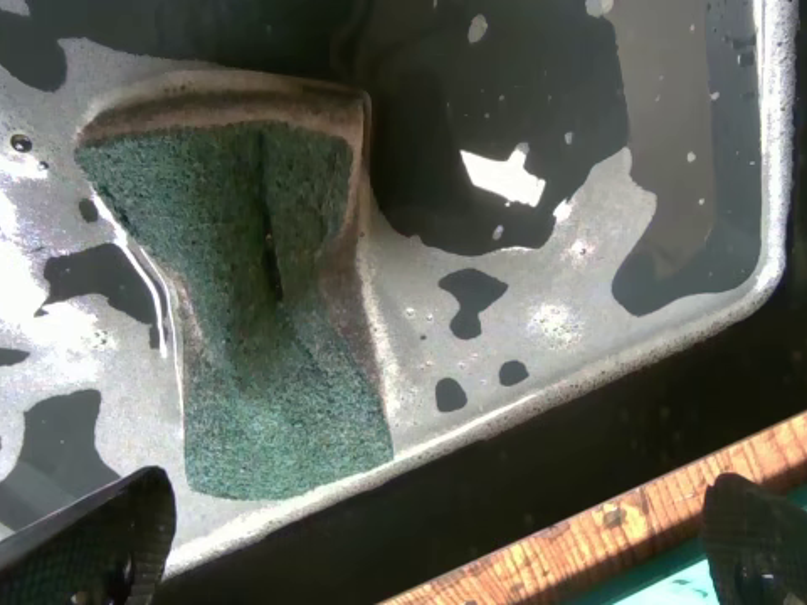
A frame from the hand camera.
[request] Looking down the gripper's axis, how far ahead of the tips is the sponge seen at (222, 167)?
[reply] 2.5 centimetres
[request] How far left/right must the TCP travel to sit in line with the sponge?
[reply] left 3.7 centimetres
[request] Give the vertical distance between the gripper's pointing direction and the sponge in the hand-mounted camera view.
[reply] up 5.2 centimetres
